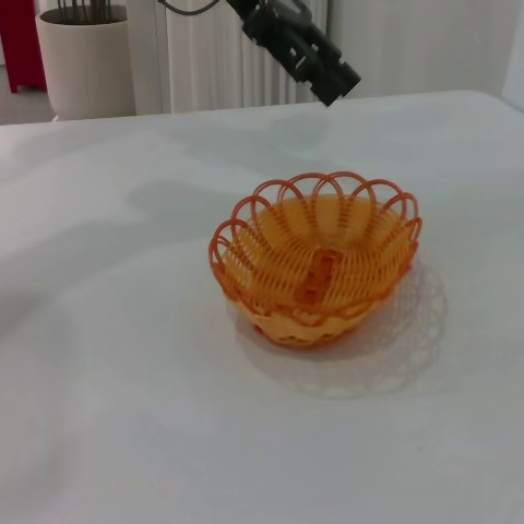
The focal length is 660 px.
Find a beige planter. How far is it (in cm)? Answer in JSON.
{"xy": [87, 54], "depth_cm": 202.4}
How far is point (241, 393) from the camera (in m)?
0.359
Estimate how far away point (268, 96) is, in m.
1.811
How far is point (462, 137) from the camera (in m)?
0.667
